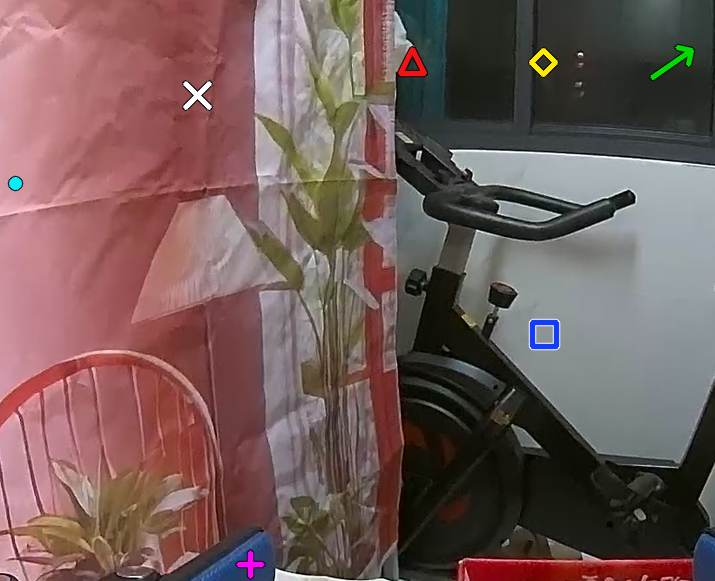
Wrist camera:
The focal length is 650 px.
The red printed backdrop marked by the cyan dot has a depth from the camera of 513 millimeters.
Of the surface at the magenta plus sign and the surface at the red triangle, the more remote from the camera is the surface at the red triangle.
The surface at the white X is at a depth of 709 millimeters.
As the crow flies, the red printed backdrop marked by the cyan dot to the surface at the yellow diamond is 1326 millimeters.
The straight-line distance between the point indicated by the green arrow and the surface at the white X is 1188 millimeters.
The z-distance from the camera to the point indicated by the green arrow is 1328 millimeters.
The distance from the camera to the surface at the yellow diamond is 1505 millimeters.
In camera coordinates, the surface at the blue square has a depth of 1475 millimeters.
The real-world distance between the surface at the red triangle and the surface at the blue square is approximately 818 millimeters.
